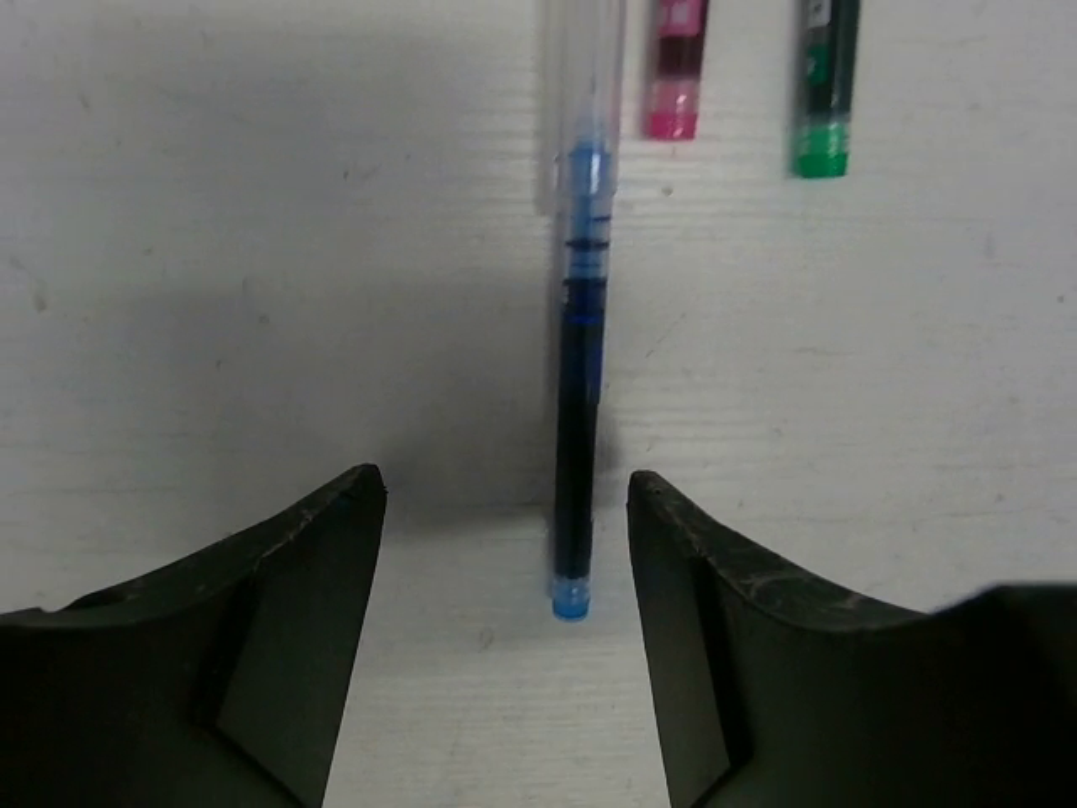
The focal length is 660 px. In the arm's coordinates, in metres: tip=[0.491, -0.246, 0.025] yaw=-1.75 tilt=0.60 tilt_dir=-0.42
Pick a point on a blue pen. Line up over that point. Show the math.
Blue pen: at (593, 26)
Going straight down, the gripper lands at: (498, 471)
Error right in the picture ≈ 0.019 m
Error up in the picture ≈ 0.094 m
Picture right, in the arm's axes = (cos(yaw), sin(yaw)) = (cos(-1.75), sin(-1.75)) = (-0.178, -0.984)
Picture up, in the arm's axes = (-sin(yaw), cos(yaw)) = (0.984, -0.178)
Move = error right · picture right + error up · picture up = 0.019 · (-0.178, -0.984) + 0.094 · (0.984, -0.178) = (0.089, -0.035) m
Target = tip + move = (0.491, -0.246) + (0.089, -0.035) = (0.580, -0.281) m
Length of the move = √(0.089² + (-0.035)²) = 0.096 m
Lined up before the move (within 0.02 m)? 0.096 ≥ 0.02, so no
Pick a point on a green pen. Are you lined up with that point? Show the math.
Green pen: at (838, 54)
Going straight down, the gripper lands at: (498, 471)
Error right in the picture ≈ 0.066 m
Error up in the picture ≈ 0.089 m
Picture right, in the arm's axes = (cos(yaw), sin(yaw)) = (cos(-1.75), sin(-1.75)) = (-0.178, -0.984)
Picture up, in the arm's axes = (-sin(yaw), cos(yaw)) = (0.984, -0.178)
Move = error right · picture right + error up · picture up = 0.066 · (-0.178, -0.984) + 0.089 · (0.984, -0.178) = (0.076, -0.081) m
Target = tip + move = (0.491, -0.246) + (0.076, -0.081) = (0.567, -0.327) m
Length of the move = √(0.076² + (-0.081)²) = 0.111 m
Lined up (within 0.02 m)? 0.111 ≥ 0.02, so no
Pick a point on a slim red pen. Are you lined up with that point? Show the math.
Slim red pen: at (675, 63)
Going straight down, the gripper lands at: (498, 471)
Error right in the picture ≈ 0.034 m
Error up in the picture ≈ 0.086 m
Picture right, in the arm's axes = (cos(yaw), sin(yaw)) = (cos(-1.75), sin(-1.75)) = (-0.178, -0.984)
Picture up, in the arm's axes = (-sin(yaw), cos(yaw)) = (0.984, -0.178)
Move = error right · picture right + error up · picture up = 0.034 · (-0.178, -0.984) + 0.086 · (0.984, -0.178) = (0.079, -0.049) m
Target = tip + move = (0.491, -0.246) + (0.079, -0.049) = (0.570, -0.295) m
Length of the move = √(0.079² + (-0.049)²) = 0.093 m
Lined up (within 0.02 m)? 0.093 ≥ 0.02, so no
